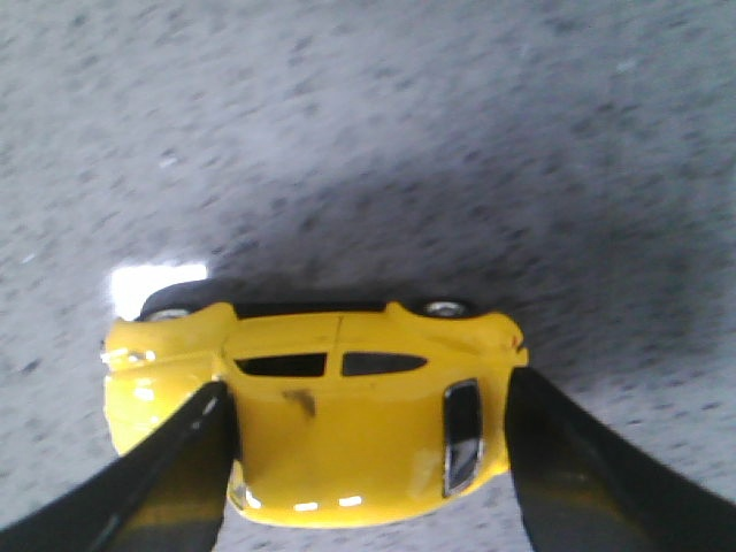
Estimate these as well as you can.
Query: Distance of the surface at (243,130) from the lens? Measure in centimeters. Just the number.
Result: 13.8
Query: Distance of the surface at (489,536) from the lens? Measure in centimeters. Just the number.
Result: 16.3
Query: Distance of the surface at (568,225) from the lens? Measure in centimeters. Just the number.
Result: 14.2
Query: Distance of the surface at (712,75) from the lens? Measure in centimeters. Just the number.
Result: 13.3
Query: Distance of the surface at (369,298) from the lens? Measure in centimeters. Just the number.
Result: 14.7
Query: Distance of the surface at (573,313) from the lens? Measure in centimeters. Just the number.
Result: 14.7
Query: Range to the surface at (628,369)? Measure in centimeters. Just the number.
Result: 15.1
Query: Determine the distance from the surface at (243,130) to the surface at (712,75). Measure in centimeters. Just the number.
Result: 11.1
